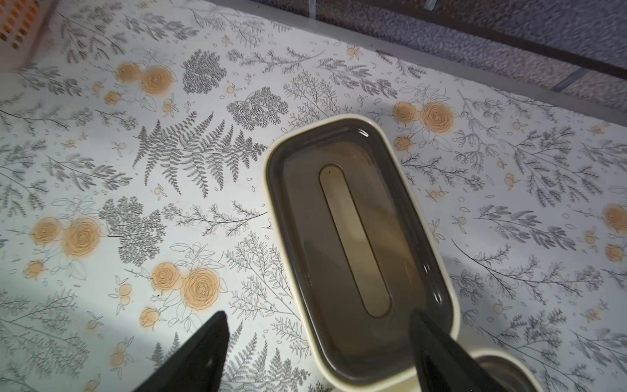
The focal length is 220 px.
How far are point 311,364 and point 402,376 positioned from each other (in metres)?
0.099

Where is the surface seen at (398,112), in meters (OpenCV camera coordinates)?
(0.103, -0.100, 0.275)

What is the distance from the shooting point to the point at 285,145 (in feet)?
0.627

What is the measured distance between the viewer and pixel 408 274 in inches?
6.66

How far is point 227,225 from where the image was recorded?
0.245 metres

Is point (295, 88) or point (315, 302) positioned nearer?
point (315, 302)

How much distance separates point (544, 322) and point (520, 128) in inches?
8.12

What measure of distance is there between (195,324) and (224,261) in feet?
0.207

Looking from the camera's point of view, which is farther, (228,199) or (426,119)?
(426,119)

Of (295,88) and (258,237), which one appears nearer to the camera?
(258,237)

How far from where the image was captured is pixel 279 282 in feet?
0.766

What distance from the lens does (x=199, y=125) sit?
10.65 inches

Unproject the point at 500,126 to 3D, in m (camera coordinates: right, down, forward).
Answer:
(0.227, -0.082, 0.271)

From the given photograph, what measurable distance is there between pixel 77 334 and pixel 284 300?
213 millimetres

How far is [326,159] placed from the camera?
0.190 meters

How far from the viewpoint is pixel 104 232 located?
0.799 ft

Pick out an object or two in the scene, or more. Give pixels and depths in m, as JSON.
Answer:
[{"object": "dark-lidded tissue box", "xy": [298, 237], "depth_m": 0.176}]

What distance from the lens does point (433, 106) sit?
0.276 metres
